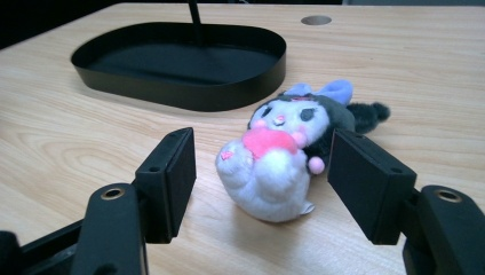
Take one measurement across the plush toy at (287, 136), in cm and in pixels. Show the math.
Real size ≈ 5.8 cm
Endpoints: (256, 110), (324, 166)
Size in pixels = √((324 − 256)² + (166 − 110)²) = 88 px
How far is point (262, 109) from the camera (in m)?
0.170
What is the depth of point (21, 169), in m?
0.220
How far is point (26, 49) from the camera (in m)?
0.458
